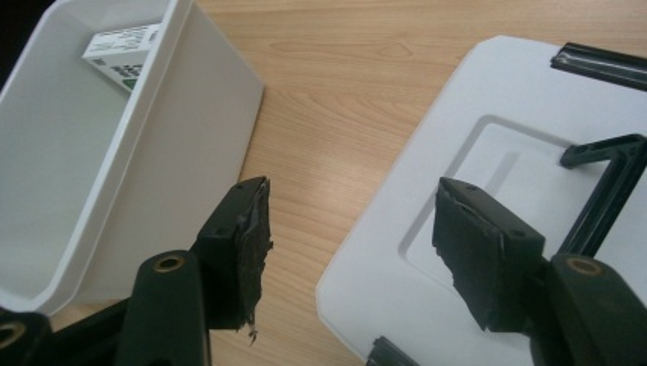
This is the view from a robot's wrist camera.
(1) Camera distance of the black handle bar at (609, 176)? Reply in plain English.
Solution: In camera coordinates, the black handle bar at (609, 176) has a depth of 14.9 cm.
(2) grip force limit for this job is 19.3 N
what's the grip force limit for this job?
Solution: the grip force limit is 19.3 N.
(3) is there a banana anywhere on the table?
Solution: no, there's no banana in view.
(4) From the viewpoint of this shot, is the bin at (115, 153) under 30 cm away? Write 1 for yes and 0 for no.
Solution: 1
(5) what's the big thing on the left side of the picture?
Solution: a white plastic bin
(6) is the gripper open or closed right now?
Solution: the gripper is open, with a clear gap between its fingers.
(7) Can you tell how far the lid at (458, 130) is from the camera? Reply in plain English.
Solution: The lid at (458, 130) lies at roughly 22.0 cm from the camera.
